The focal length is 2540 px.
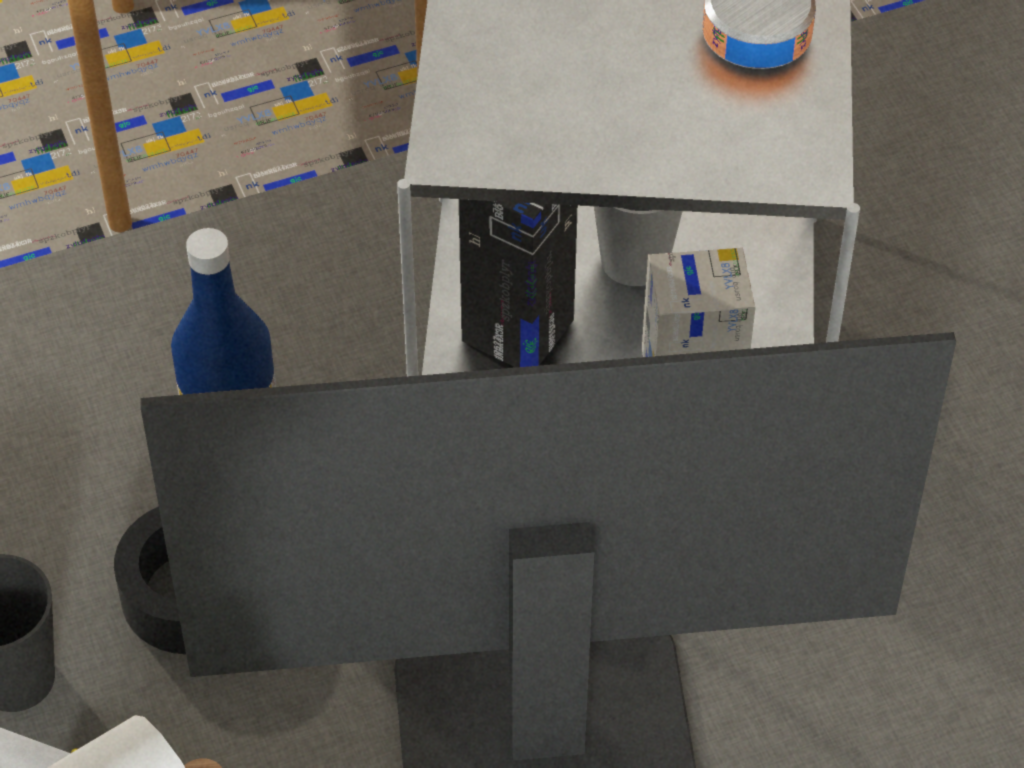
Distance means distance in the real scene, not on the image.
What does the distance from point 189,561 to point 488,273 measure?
460mm

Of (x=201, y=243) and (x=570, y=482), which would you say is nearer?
(x=570, y=482)

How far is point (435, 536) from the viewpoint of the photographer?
1.722 metres

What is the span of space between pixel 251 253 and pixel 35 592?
43.8cm

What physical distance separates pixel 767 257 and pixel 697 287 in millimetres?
201

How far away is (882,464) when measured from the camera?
1.711 metres

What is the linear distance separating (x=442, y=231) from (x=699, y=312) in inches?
12.30

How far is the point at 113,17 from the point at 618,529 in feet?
5.782

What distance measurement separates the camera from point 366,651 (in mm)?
1827

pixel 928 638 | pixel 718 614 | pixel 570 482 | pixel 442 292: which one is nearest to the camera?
pixel 570 482

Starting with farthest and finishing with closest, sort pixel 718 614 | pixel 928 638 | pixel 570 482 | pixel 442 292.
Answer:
pixel 442 292
pixel 928 638
pixel 718 614
pixel 570 482

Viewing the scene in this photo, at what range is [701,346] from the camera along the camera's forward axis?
81.13 inches

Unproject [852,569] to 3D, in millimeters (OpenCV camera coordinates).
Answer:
(242, 132, 1809)

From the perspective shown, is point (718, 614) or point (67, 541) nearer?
point (718, 614)

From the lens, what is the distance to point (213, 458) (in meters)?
1.628

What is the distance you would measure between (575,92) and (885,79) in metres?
0.547

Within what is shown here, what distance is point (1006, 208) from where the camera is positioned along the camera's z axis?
227.9cm

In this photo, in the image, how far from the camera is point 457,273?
2.213 metres

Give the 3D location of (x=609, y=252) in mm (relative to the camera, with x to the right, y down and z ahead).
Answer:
(84, -113, 2178)

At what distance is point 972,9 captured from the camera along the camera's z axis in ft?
7.997

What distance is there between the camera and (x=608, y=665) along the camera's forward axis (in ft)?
6.467

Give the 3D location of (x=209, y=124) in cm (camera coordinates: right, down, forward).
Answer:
(-37.8, -32.5, 317.9)
